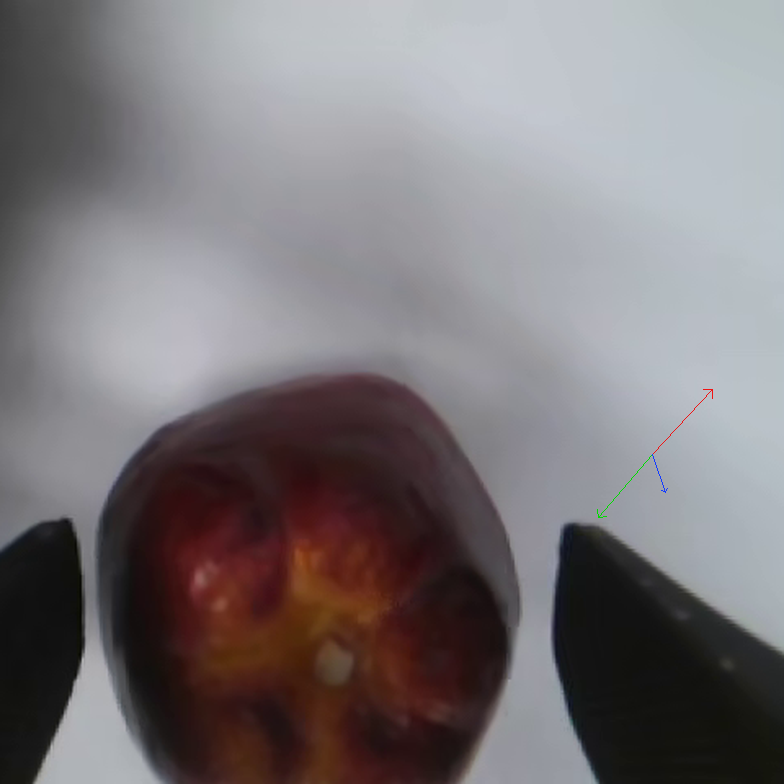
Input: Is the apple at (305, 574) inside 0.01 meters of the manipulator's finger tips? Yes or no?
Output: no
